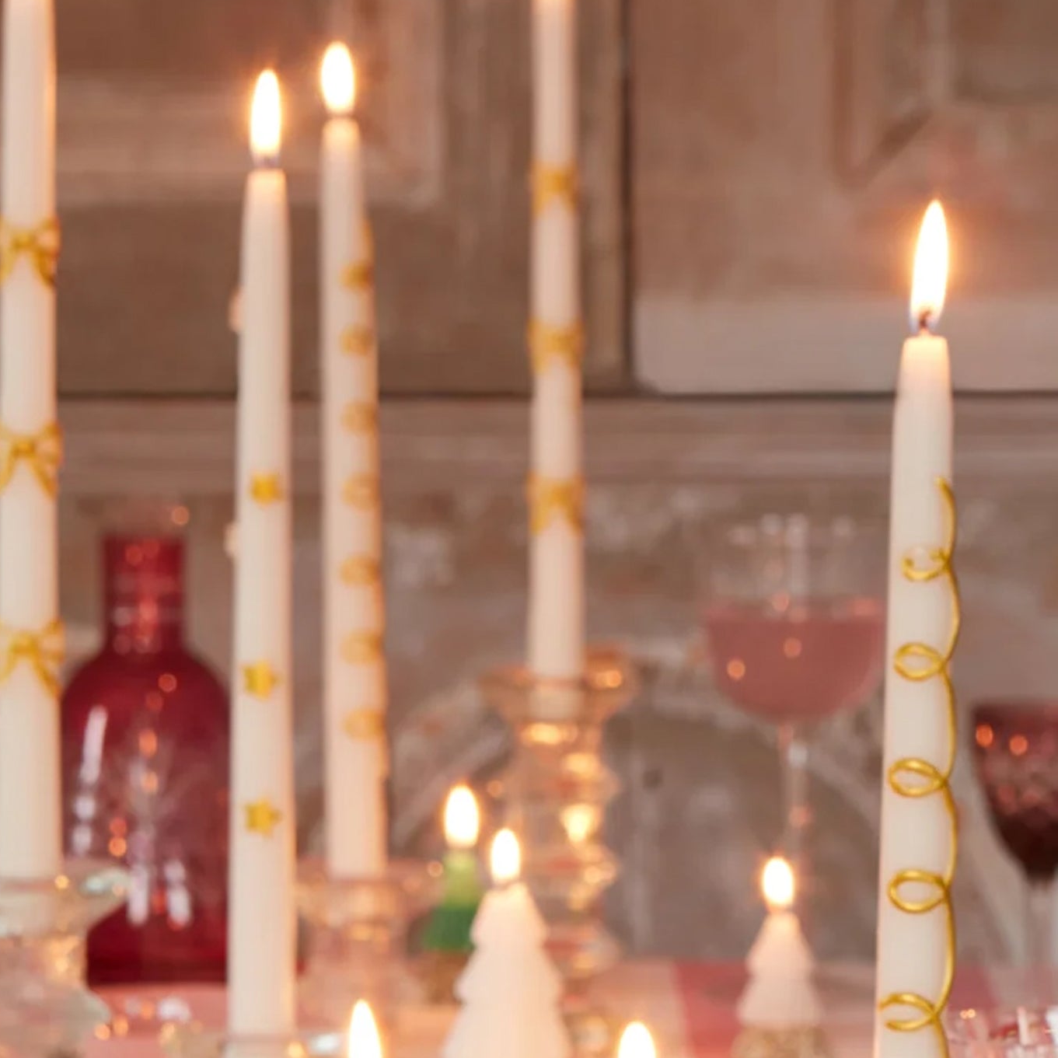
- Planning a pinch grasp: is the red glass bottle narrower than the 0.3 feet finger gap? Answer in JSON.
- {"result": true}
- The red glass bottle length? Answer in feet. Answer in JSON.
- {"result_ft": 0.6}
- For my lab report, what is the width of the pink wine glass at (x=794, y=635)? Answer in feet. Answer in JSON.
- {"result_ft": 0.3}
